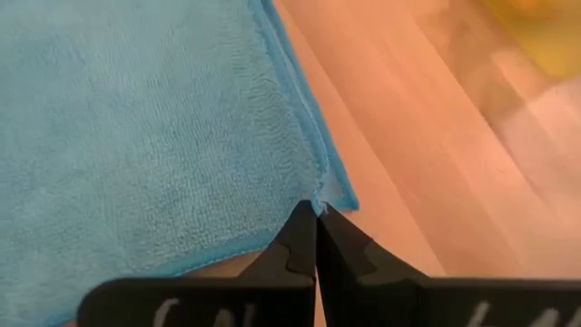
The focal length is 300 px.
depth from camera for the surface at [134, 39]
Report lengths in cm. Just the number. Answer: 15.0
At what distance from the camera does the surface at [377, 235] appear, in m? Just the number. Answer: 0.149
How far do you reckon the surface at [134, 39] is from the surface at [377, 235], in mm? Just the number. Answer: 159
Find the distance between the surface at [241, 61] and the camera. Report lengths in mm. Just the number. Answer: 159
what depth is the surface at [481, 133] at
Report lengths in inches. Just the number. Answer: 7.6
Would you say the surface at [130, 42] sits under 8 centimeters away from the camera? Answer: no
